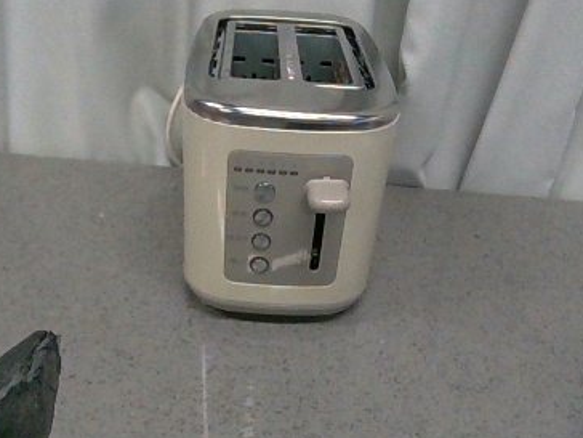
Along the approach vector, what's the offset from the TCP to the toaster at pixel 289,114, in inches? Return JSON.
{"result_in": 12.4}

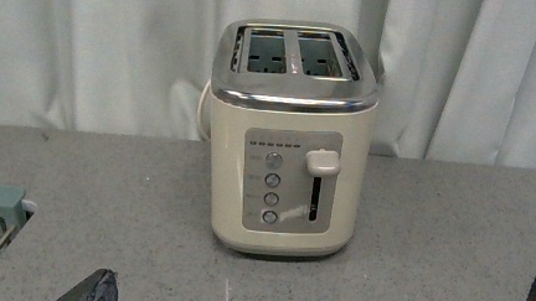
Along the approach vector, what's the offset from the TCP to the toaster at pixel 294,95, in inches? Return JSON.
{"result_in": 12.5}

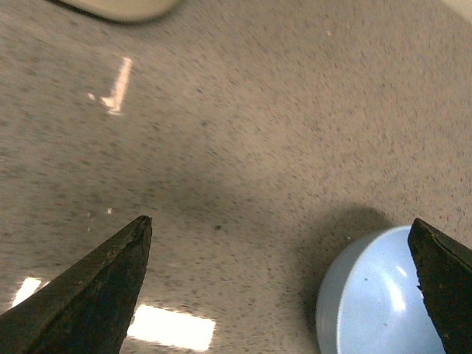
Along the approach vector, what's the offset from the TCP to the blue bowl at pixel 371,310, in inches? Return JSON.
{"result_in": 3.3}

